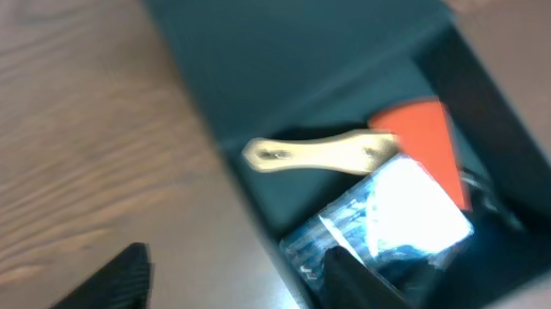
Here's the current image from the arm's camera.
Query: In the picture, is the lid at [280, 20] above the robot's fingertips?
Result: Yes.
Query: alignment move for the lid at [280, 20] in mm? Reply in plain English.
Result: The offset is 35mm right and 37mm up.
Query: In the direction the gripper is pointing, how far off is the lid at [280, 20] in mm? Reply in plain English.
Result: 232mm or so.
